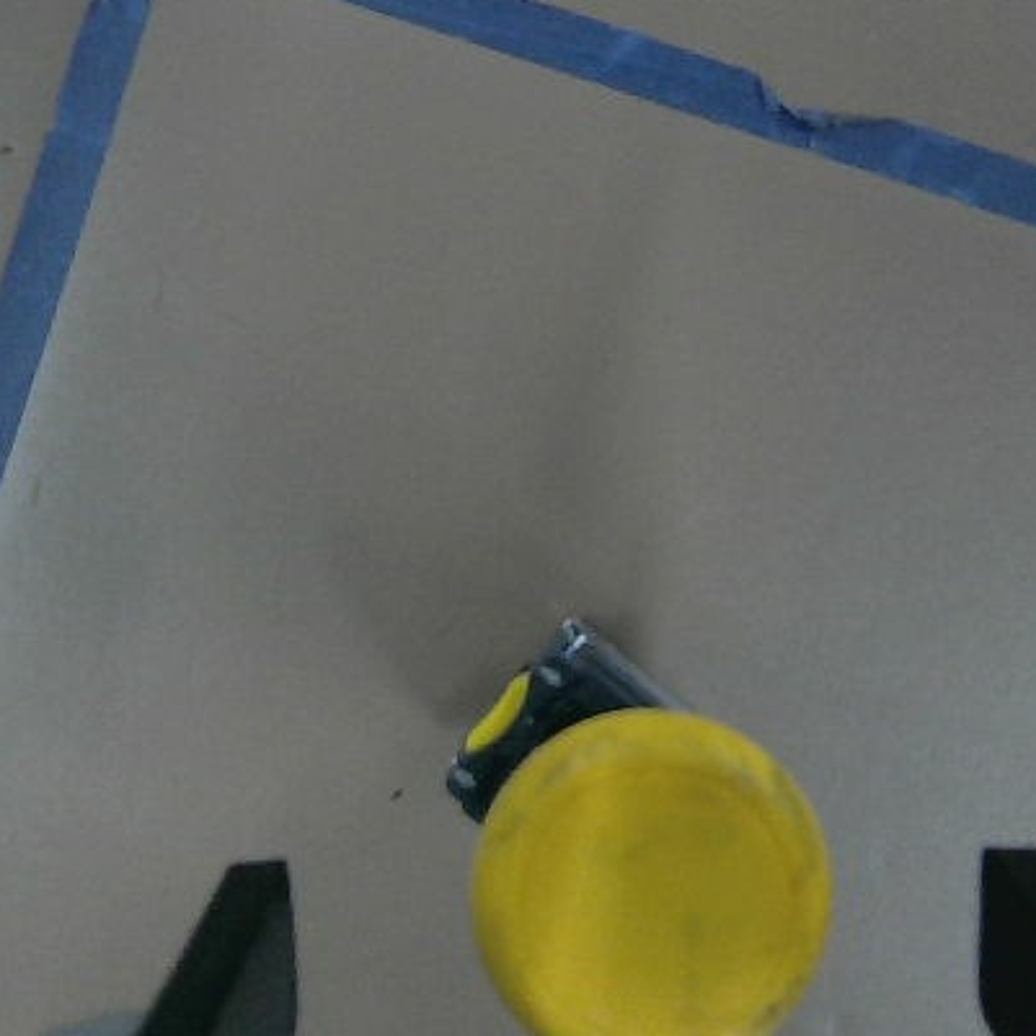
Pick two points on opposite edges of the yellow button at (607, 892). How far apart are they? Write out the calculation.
Physical span ≈ 3.6 cm
Endpoints: (474, 892), (830, 892)
Span in pixels = 830 − 474 = 356 px
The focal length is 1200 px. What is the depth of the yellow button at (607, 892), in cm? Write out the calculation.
Depth = focal length × physical span ÷ span in pixels = 1200 × 3.6 ÷ 356 = 12.1 cm
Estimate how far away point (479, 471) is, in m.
0.201
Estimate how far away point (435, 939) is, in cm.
20.3
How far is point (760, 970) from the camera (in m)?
0.121
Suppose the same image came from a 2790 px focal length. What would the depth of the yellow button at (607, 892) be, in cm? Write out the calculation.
Depth = focal length × physical span ÷ span in pixels = 2790 × 3.6 ÷ 356 = 28.2 cm
